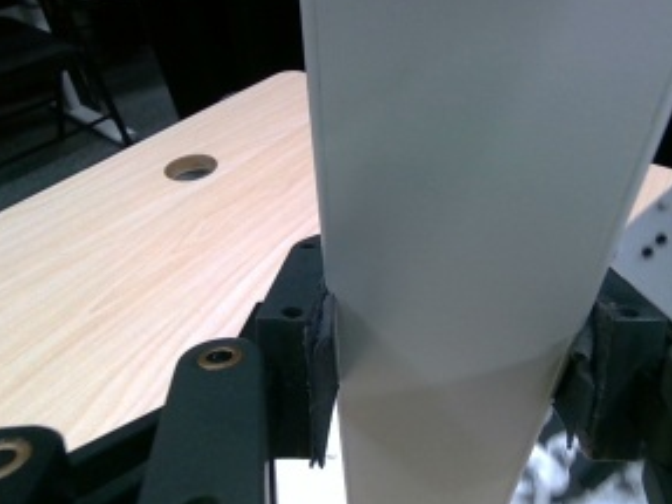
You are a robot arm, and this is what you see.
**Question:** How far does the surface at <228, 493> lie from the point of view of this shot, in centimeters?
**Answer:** The camera is separated from the surface at <228, 493> by 5.0 cm.

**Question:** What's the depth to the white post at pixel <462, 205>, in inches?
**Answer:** Seen from the camera, the white post at pixel <462, 205> lies at a depth of 2.7 in.

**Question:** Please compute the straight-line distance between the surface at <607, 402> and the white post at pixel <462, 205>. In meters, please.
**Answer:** The white post at pixel <462, 205> lies at a distance from the surface at <607, 402> of about 0.040 m.

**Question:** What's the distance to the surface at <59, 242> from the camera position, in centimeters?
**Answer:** The surface at <59, 242> appears at a camera distance of 42.9 cm.

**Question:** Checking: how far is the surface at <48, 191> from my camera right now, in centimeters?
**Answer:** The distance from the camera to the surface at <48, 191> is 48.9 cm.

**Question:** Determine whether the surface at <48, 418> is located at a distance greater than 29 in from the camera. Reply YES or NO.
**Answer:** NO

